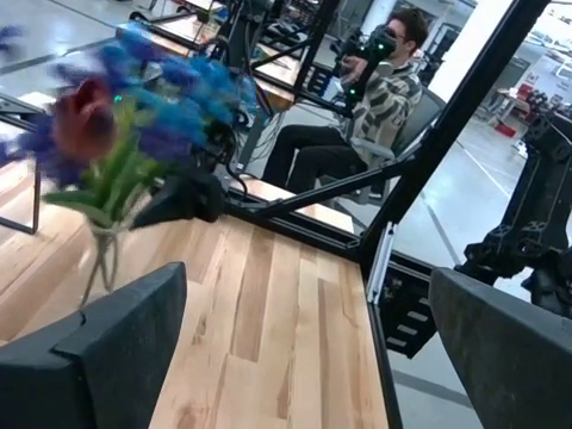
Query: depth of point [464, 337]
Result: ~91mm
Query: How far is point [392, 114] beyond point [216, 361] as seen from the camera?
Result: ~1379mm
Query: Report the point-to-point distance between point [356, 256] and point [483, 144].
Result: ~4679mm
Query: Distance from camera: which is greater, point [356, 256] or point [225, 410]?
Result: Point [356, 256]
